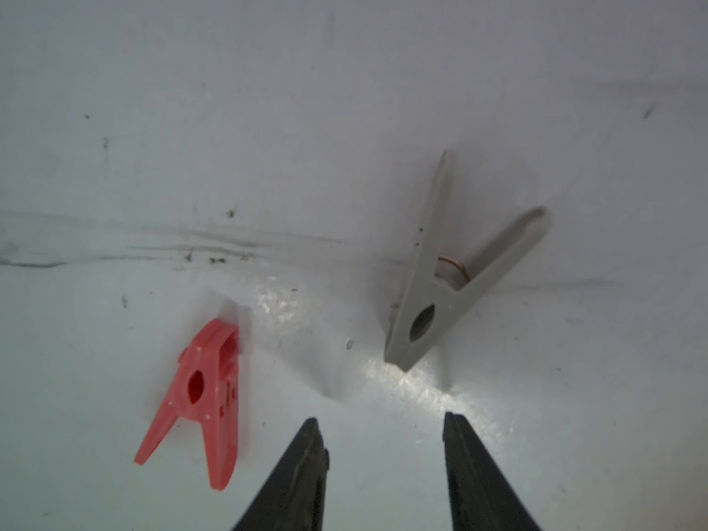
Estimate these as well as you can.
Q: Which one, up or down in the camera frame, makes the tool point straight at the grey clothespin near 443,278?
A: up
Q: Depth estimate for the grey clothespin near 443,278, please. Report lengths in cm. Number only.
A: 8.8
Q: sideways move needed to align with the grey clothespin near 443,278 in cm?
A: right by 2.0
